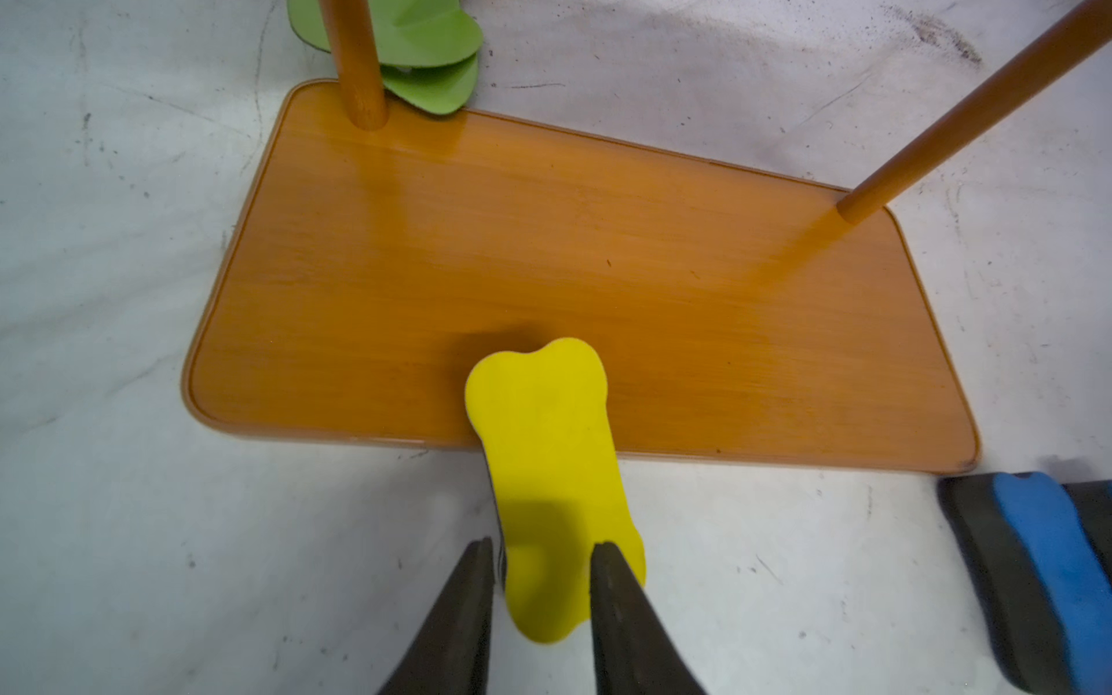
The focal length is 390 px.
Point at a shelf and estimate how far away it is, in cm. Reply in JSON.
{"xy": [542, 271], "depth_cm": 15.1}
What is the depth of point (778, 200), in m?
0.197
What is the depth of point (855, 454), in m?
0.153
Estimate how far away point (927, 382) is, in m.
0.175
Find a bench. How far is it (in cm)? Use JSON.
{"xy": [348, 302], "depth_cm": 12.9}
